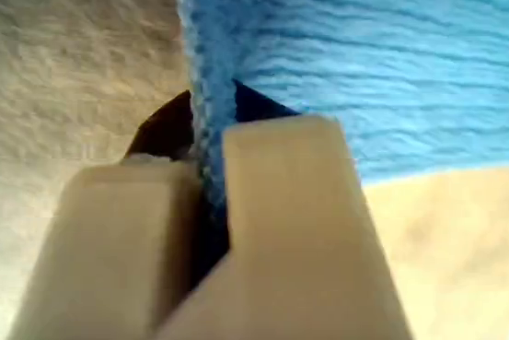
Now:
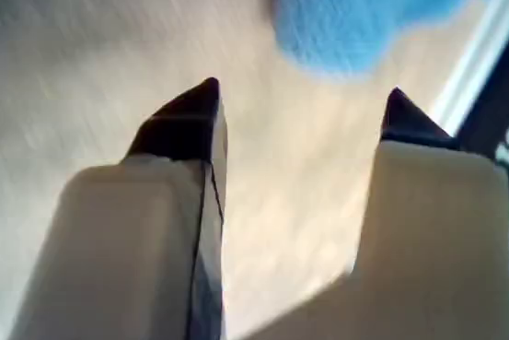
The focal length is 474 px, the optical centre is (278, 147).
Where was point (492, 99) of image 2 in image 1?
out of view
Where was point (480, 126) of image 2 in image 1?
out of view
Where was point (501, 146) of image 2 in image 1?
out of view
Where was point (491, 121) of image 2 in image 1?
out of view
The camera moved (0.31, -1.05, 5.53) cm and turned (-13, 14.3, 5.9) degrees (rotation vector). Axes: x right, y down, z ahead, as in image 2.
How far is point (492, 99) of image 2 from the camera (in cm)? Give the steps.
Same point in image 1: out of view, so can't triangulate
Depth by eye: about 42.3 cm
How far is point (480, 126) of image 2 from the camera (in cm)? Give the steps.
Same point in image 1: out of view, so can't triangulate
Depth by eye: about 43.6 cm
